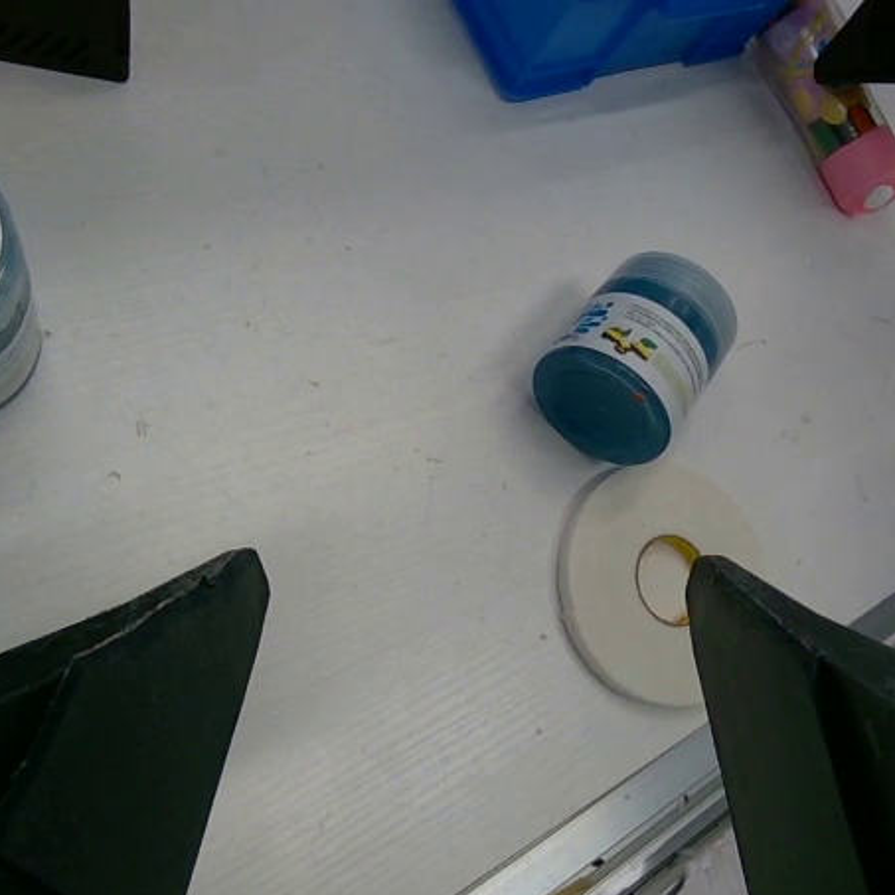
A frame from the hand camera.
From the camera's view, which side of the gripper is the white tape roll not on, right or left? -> Left.
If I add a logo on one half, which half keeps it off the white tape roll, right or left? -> Left.
